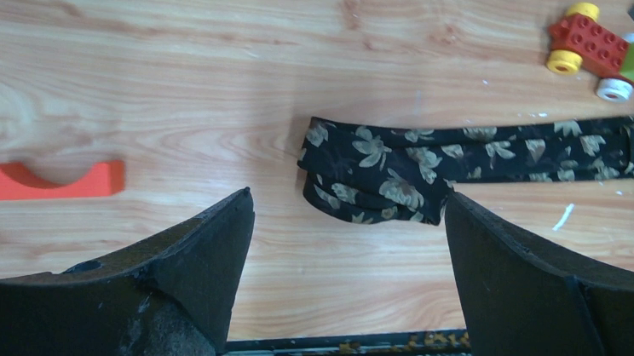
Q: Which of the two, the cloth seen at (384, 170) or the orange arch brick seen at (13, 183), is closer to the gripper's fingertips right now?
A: cloth
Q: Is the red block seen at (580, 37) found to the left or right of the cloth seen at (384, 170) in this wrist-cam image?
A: right
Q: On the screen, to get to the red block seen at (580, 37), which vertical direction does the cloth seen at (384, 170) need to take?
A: up
